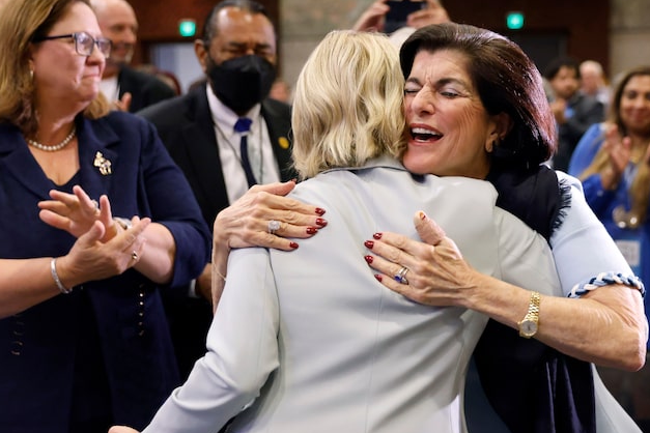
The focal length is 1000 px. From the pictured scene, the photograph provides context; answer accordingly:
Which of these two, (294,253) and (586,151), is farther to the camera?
(586,151)

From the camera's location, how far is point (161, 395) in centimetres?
233

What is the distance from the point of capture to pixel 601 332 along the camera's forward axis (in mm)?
1658

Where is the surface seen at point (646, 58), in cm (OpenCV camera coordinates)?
(399, -196, 1243)

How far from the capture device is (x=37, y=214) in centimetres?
225

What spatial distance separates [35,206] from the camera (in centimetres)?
225

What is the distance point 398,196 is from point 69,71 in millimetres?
1004

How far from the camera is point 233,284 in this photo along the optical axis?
1.64 metres

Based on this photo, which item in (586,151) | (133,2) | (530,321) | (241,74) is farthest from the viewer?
(133,2)

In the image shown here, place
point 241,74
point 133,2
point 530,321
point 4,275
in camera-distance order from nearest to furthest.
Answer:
point 530,321 → point 4,275 → point 241,74 → point 133,2

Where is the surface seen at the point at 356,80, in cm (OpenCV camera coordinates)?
(5, -24, 173)

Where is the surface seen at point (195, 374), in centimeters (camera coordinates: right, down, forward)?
(-21, 26, 162)

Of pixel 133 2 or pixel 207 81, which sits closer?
pixel 207 81

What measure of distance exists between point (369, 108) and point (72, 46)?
3.04 ft

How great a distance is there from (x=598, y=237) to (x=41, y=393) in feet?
4.07

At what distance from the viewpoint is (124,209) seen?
7.82 feet

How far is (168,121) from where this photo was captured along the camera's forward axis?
3.27 m

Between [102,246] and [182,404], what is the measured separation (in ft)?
1.93

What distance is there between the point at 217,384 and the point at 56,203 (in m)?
0.69

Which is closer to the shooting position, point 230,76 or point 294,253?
point 294,253

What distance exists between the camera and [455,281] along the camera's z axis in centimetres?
162

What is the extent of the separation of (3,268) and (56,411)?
1.14 ft

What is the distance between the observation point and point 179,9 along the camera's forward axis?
12.1m
